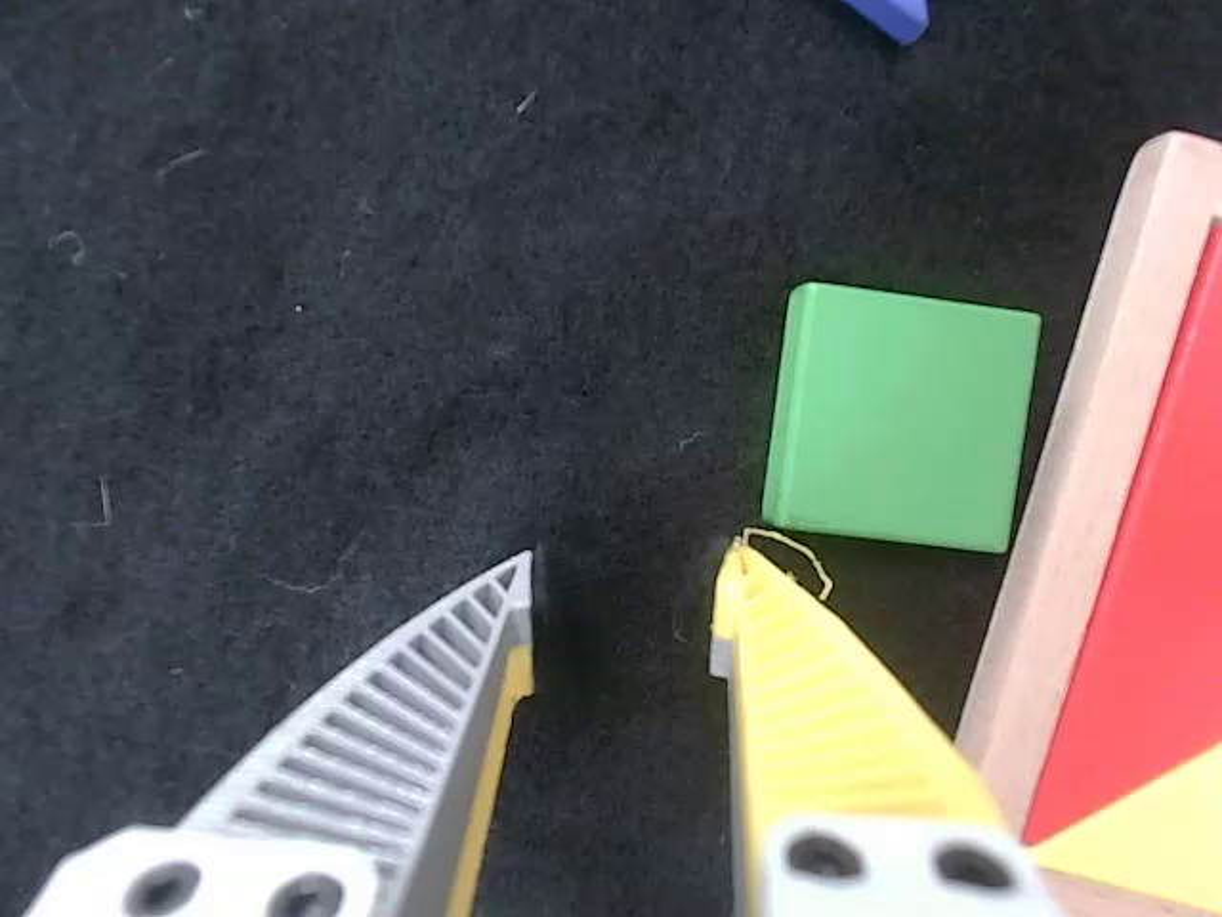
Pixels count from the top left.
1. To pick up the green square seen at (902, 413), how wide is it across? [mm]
35 millimetres
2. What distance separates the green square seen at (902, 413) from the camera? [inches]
4.8 inches
